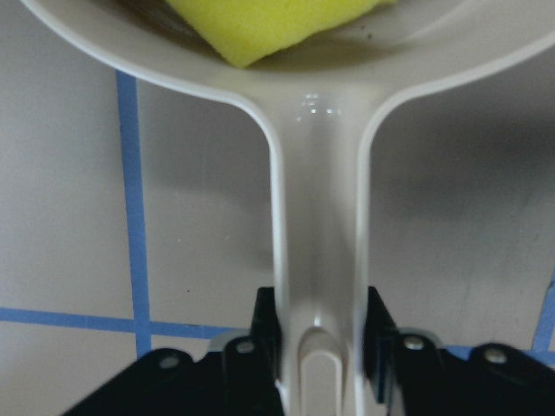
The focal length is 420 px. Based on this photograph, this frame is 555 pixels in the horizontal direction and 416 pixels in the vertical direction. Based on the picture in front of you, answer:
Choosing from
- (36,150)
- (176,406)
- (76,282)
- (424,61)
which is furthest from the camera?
(76,282)

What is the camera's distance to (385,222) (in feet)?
0.74

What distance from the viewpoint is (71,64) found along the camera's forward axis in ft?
0.69

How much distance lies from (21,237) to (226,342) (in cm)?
18.8

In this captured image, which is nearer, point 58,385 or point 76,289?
point 76,289

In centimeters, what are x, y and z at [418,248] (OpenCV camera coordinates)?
(7.7, 2.2, 23.0)

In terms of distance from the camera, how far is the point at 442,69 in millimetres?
130

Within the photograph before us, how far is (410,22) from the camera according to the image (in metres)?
0.17

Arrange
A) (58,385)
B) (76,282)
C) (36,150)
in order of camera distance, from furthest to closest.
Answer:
(58,385)
(76,282)
(36,150)

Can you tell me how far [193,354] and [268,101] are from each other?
0.604 ft

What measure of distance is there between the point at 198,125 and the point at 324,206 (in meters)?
0.10

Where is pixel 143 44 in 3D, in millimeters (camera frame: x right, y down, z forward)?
(-47, -57, 148)

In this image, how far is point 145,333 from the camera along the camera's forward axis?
0.26m

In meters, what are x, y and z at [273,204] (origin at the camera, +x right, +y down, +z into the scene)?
(-0.001, -0.001, 0.140)

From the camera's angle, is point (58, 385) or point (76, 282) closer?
point (76, 282)

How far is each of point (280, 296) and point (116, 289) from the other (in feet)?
0.48

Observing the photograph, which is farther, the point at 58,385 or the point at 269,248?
the point at 58,385

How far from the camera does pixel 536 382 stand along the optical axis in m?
0.09

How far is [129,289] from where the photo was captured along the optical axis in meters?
0.25

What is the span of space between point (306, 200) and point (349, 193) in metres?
0.02

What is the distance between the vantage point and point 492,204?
0.717 feet

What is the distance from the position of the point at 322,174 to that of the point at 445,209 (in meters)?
0.10

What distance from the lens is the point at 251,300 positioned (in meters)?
0.25
